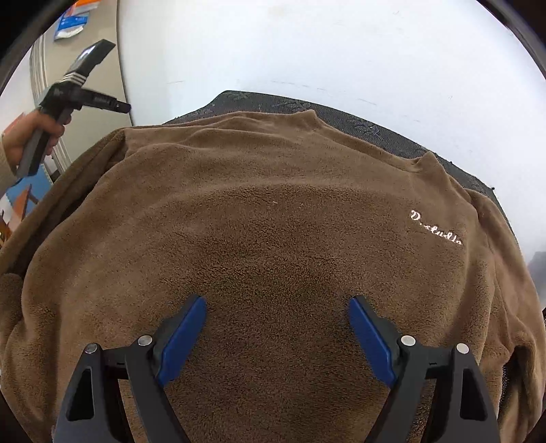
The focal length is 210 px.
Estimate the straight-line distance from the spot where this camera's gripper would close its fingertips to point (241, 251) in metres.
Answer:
0.04

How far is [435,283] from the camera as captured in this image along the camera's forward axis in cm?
13.4

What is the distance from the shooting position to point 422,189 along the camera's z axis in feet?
0.70

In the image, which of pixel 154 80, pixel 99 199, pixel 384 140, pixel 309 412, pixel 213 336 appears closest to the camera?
pixel 309 412

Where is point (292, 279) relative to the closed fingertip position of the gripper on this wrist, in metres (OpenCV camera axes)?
(0.009, -0.009, 0.003)

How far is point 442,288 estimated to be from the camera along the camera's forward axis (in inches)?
5.09

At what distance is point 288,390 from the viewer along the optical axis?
0.09 metres

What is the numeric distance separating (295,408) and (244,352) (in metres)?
0.04

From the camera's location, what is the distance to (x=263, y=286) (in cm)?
12.8

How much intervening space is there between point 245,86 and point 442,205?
22.32 inches

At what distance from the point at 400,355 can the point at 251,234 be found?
0.12 meters

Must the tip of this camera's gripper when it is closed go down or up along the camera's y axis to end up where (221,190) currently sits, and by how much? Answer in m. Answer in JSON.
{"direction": "up", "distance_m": 0.075}

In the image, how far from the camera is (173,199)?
6.60 inches

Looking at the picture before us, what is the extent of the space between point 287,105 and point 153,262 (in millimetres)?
392

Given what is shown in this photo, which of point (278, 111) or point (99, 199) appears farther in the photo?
point (278, 111)

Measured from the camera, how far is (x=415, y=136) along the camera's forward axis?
387 millimetres

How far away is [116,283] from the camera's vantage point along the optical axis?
12.0 centimetres

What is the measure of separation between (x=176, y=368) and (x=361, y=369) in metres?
0.10

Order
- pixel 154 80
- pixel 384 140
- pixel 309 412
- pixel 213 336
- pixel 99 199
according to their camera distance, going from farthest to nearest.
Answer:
pixel 154 80 → pixel 384 140 → pixel 99 199 → pixel 213 336 → pixel 309 412

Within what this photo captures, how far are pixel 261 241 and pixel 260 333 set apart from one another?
6.3 cm

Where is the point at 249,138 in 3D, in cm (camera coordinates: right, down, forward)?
(-3.1, -11.6, 23.1)

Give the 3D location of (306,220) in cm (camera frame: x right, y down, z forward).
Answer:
(2.3, -1.1, 16.1)

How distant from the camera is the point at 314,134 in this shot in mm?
262

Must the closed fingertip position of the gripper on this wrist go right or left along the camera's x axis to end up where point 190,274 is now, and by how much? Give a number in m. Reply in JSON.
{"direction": "left", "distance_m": 0.057}

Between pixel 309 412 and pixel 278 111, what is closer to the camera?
pixel 309 412

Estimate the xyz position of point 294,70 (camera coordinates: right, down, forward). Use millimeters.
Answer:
(47, -417, 408)
